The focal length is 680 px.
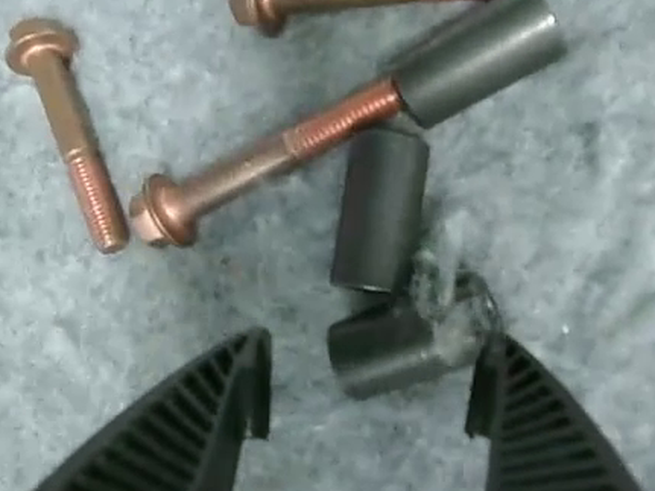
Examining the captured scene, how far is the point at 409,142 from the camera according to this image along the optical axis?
0.502 ft

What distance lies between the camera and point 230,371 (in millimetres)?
116

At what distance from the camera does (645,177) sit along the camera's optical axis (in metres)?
0.135

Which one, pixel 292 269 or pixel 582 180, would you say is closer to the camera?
pixel 582 180

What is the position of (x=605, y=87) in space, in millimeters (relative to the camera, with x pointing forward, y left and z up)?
(140, -57, 32)

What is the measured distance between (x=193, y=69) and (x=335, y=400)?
97 millimetres

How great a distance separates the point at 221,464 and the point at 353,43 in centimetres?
10.7

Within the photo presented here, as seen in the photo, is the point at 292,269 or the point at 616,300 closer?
the point at 616,300

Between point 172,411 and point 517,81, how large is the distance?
0.099 m

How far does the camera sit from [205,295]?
17.8 centimetres

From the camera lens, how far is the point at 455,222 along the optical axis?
151 millimetres

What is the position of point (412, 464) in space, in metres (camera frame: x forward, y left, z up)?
(0.150, -0.018, -0.047)

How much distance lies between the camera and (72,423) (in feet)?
0.626

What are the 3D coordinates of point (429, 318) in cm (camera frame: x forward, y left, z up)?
(14.4, -2.1, -1.5)

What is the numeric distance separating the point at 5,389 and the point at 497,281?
14.7 centimetres

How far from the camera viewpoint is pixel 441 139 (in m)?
0.155

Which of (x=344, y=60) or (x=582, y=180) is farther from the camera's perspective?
(x=344, y=60)

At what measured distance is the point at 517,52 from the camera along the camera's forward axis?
0.146m

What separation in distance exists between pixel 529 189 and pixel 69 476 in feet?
0.338

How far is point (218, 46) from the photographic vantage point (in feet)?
0.607

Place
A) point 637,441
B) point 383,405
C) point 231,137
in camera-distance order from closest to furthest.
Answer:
point 637,441 < point 383,405 < point 231,137

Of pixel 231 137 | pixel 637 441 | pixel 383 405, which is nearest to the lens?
pixel 637 441
